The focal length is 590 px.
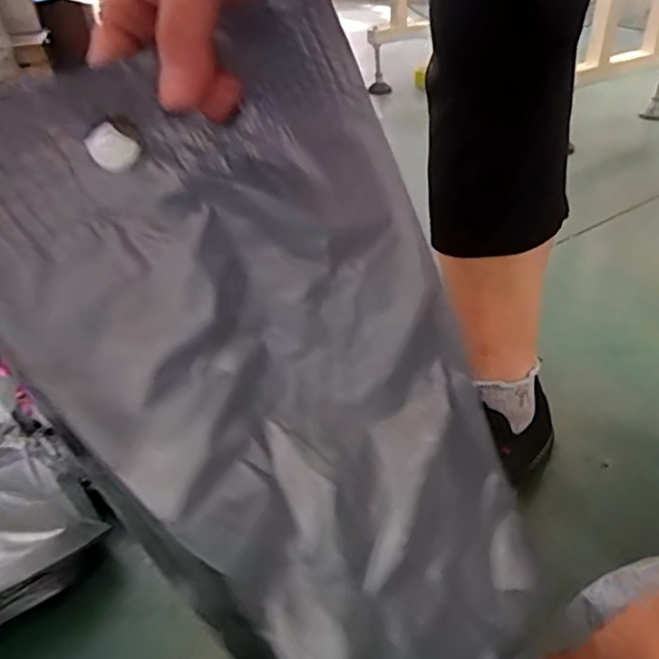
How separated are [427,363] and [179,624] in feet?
1.109

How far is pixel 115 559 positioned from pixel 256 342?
377 mm

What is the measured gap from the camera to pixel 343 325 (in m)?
0.294

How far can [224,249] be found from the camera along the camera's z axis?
25.4 centimetres

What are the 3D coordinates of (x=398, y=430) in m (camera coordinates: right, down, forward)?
(0.038, 0.054, 0.317)

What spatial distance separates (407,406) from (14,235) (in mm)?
197

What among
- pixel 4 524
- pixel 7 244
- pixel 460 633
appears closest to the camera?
pixel 7 244

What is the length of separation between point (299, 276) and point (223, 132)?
69 millimetres

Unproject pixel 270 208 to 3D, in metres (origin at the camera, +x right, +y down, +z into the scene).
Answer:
(-0.024, -0.053, 0.261)

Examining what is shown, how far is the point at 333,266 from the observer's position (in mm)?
283

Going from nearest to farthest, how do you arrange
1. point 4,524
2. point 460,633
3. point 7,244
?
1. point 7,244
2. point 460,633
3. point 4,524

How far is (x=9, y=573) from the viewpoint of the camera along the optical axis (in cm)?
48.3

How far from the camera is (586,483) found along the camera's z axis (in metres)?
0.590

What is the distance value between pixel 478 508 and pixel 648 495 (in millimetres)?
295

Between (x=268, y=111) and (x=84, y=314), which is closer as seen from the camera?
(x=84, y=314)

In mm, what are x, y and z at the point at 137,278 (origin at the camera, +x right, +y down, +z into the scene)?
(-71, -19, 235)

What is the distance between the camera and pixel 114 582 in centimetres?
53.9

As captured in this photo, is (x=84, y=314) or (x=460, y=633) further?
(x=460, y=633)

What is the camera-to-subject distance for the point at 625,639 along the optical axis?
0.321 metres

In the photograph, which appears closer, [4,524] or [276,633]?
[276,633]

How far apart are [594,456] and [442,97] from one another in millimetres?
413

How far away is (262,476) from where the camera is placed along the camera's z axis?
26.6cm

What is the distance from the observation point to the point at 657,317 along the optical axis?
845 mm
